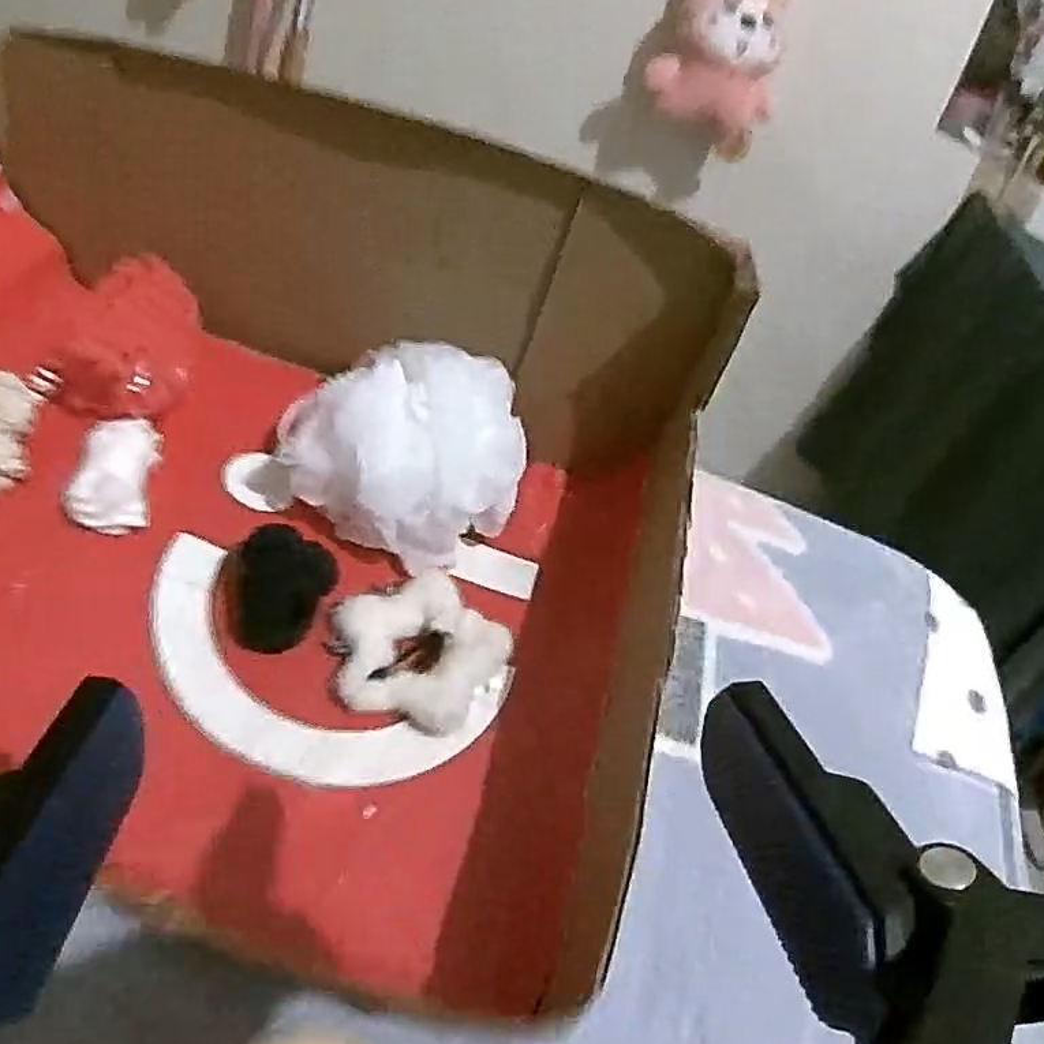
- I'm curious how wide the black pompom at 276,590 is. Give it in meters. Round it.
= 0.03
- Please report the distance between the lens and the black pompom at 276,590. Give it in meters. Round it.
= 0.28
